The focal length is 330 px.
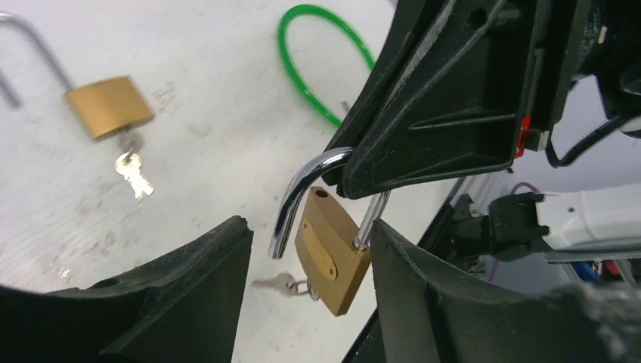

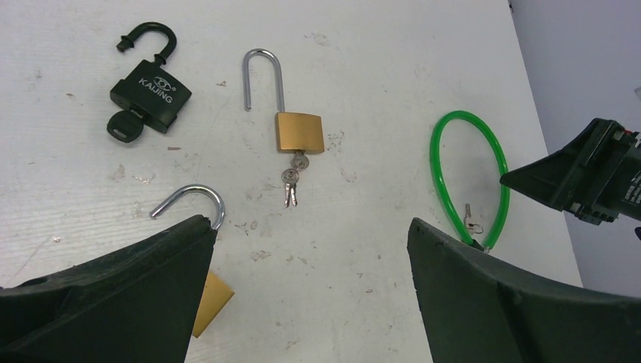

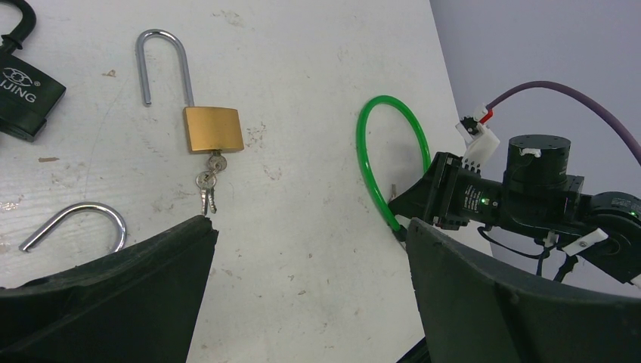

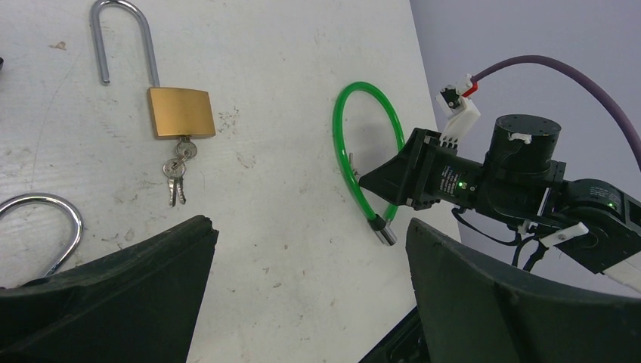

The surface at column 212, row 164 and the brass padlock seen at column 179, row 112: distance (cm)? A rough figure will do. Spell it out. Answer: six centimetres
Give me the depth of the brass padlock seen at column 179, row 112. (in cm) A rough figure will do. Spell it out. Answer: thirty centimetres
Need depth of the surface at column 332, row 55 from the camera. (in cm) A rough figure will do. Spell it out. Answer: fifty centimetres
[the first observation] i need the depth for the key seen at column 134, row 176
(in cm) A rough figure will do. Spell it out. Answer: thirty centimetres
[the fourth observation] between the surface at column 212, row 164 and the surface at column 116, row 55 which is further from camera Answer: the surface at column 212, row 164
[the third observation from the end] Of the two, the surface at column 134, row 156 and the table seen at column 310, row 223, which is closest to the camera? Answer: the surface at column 134, row 156
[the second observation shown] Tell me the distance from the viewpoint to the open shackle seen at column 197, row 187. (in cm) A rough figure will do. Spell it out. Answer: thirty-three centimetres
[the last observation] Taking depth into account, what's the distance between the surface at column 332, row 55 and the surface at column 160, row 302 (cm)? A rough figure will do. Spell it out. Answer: forty-seven centimetres
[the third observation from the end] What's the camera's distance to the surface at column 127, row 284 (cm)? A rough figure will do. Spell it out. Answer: eight centimetres
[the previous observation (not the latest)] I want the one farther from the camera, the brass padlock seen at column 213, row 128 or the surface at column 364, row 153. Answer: the surface at column 364, row 153
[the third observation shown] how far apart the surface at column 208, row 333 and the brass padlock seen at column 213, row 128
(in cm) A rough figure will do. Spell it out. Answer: twenty centimetres
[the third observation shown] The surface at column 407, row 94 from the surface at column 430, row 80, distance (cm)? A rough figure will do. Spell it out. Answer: ten centimetres
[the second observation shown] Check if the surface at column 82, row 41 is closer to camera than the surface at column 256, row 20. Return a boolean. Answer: true
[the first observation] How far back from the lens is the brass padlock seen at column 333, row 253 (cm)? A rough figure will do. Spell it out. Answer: eighteen centimetres
